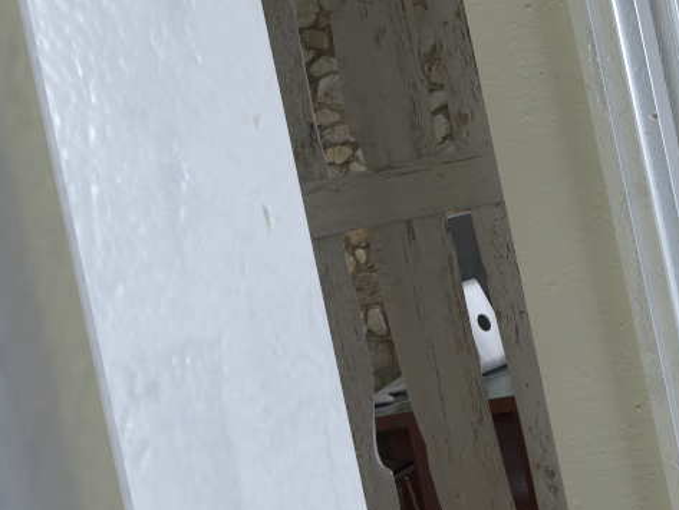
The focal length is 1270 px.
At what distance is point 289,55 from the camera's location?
2.69 m

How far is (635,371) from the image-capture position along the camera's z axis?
3.20 feet

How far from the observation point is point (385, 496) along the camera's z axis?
2.74 metres

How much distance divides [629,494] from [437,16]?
1.72m

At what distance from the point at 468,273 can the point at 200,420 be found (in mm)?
3727

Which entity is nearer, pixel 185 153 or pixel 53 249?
pixel 53 249

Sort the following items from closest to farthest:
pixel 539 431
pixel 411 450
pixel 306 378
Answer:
pixel 306 378
pixel 539 431
pixel 411 450

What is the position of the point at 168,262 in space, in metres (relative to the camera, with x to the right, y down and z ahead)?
(-0.03, 0.00, 0.23)

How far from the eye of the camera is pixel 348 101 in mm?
2659

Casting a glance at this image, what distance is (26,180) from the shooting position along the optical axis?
21 cm

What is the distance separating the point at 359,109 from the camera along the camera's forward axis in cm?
265

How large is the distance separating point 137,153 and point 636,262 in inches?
30.6

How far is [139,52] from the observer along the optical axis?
0.77ft

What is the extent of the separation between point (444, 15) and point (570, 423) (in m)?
1.68

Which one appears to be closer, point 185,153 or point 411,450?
point 185,153

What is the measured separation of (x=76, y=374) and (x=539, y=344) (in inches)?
32.3

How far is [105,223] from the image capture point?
0.21 meters

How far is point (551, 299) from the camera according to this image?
3.26 feet

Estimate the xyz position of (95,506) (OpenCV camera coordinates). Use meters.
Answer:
(-0.04, 0.04, 0.21)

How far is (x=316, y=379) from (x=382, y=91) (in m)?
2.38

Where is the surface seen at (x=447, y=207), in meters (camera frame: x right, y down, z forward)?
(0.22, -0.10, 2.60)

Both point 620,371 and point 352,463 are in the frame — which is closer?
point 352,463

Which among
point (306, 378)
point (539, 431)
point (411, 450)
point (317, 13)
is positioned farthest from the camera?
point (317, 13)
